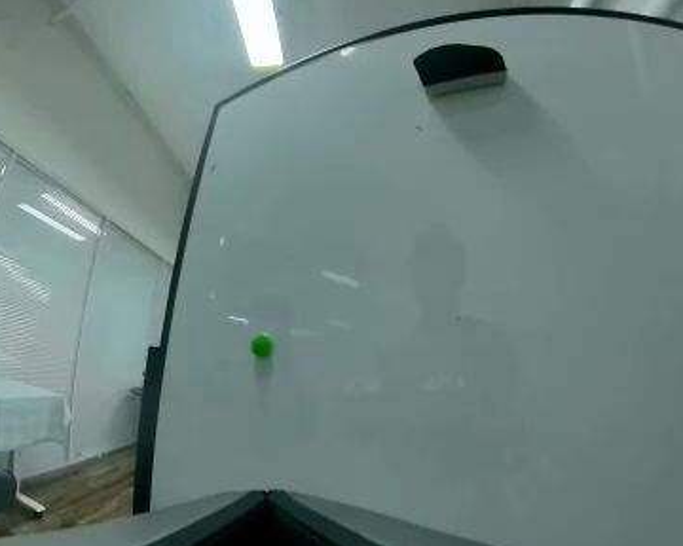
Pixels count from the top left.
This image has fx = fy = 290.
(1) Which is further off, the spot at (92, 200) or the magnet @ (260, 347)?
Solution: spot at (92, 200)
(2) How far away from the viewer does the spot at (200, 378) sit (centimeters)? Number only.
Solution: 36.8
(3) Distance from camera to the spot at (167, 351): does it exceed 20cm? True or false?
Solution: True.
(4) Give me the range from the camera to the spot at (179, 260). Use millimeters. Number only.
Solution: 480
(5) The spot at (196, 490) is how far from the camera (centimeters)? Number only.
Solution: 29.9
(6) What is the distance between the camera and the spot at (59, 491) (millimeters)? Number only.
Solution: 965
